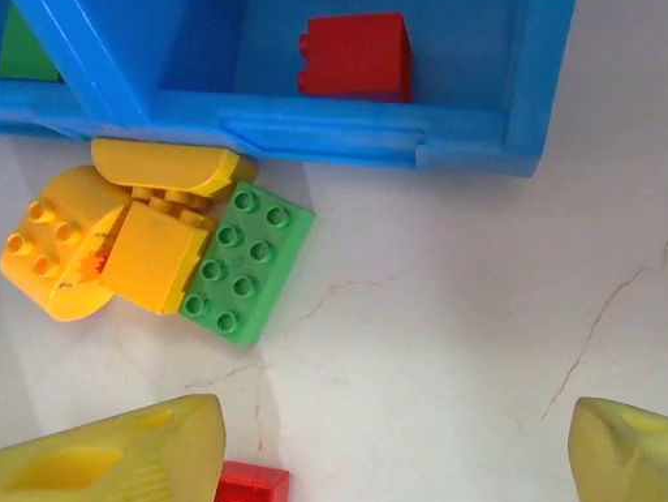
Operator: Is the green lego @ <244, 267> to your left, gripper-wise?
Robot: yes
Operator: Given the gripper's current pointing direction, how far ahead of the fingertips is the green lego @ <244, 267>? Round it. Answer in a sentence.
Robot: Ignoring sideways offset, the green lego @ <244, 267> is ahead of the fingertips along the gripper's pointing direction by 5 inches.
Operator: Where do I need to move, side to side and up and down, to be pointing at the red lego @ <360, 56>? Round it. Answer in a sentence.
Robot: The end effector points straight at the red lego @ <360, 56> after shifting 1 inch to the left and 2 inches up.
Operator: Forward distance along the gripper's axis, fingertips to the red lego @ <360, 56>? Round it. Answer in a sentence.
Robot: The gripper's remaining advance to be level with the red lego @ <360, 56> is 6 inches.
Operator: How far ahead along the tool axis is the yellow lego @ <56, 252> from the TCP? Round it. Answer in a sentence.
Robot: Projected onto the approach axis, the distance from the fingertips to the yellow lego @ <56, 252> comes to 4 inches.
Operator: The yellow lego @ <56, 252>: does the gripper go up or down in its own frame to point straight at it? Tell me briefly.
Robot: Move down.
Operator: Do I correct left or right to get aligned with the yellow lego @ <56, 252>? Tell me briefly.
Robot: Measured against the claw, the yellow lego @ <56, 252> lies left.
